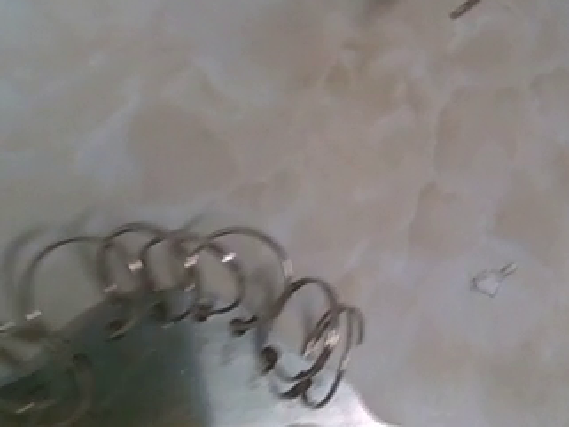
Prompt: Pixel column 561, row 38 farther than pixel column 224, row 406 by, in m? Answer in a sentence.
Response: That's about 0.071 m.

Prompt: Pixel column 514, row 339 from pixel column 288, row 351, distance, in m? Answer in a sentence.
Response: They're about 0.065 m apart.

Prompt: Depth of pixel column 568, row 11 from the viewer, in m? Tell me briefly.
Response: Close to 0.226 m.

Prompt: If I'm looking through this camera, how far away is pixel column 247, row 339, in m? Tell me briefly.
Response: Looks like 0.156 m.

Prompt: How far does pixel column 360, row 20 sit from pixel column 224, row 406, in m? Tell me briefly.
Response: Around 0.109 m, point to point.

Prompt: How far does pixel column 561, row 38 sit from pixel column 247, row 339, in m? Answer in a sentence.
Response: I'd say 0.146 m.

